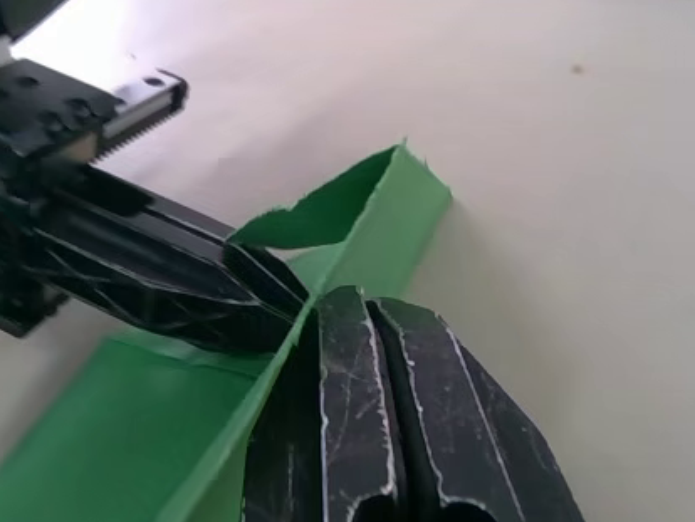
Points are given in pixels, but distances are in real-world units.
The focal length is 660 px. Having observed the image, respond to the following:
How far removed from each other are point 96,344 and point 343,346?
0.122 meters

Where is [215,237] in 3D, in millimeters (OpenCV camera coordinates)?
(-30, -5, 146)

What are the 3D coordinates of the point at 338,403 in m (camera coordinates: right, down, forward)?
(-0.001, 0.014, 0.066)

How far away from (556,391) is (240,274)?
6.7 centimetres

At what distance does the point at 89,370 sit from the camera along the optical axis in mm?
169

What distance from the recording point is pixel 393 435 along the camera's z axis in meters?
0.064

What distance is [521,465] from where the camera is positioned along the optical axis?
63 mm

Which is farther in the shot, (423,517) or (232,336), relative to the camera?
(232,336)

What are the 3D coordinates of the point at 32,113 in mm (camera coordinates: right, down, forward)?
(-72, -34, 146)

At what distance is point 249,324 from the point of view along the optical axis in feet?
0.447

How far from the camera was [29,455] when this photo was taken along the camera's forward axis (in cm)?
15.5

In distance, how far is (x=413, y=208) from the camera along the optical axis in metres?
0.156

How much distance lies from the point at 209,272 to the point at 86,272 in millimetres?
31

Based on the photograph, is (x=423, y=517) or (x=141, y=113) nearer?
(x=423, y=517)

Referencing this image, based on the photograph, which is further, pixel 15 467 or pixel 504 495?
pixel 15 467

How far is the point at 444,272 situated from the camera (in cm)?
15.6

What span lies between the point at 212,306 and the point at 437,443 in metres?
0.082

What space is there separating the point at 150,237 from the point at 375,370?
90 mm

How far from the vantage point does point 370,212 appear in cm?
14.1

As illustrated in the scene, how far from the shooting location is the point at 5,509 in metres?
0.147
